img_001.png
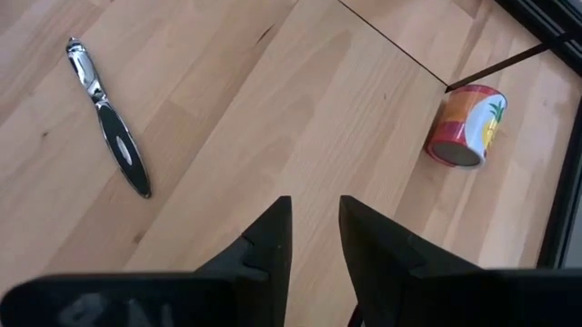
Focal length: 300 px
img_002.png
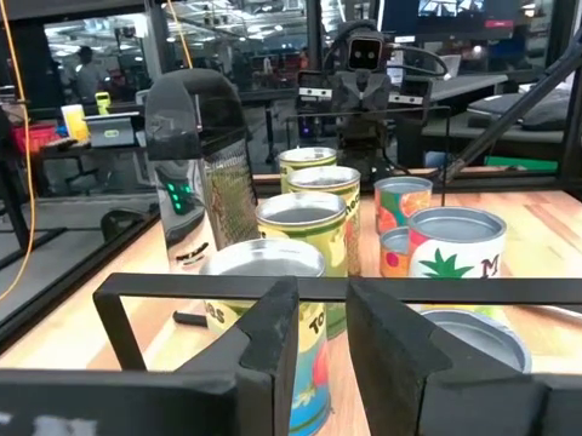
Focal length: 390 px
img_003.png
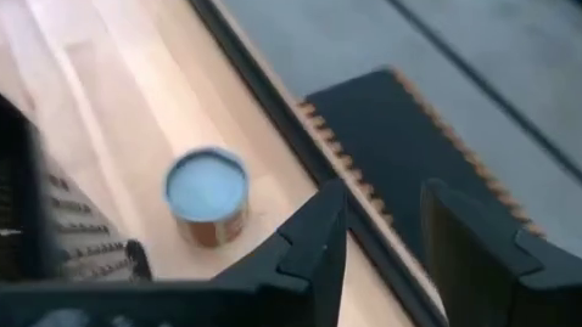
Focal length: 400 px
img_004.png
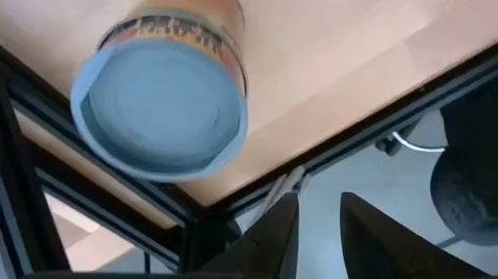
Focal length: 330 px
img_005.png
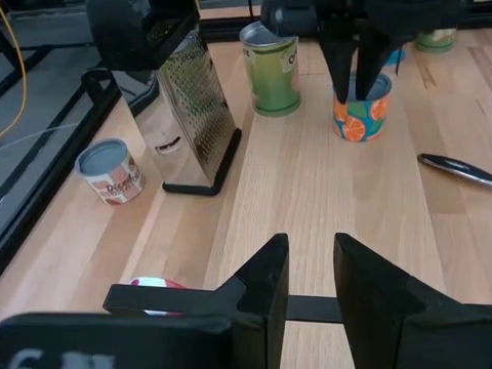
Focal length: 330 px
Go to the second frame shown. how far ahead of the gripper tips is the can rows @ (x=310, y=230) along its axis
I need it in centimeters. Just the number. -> 15.4
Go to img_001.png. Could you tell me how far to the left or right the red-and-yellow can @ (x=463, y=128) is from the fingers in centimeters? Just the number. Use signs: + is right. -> 18.6
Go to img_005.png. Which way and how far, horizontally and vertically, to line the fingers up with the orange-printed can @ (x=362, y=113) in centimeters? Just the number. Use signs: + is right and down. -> [8.2, -0.7]
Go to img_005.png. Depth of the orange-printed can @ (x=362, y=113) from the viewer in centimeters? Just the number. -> 37.1
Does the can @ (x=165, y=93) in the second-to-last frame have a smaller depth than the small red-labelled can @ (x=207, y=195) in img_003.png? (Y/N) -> Y.
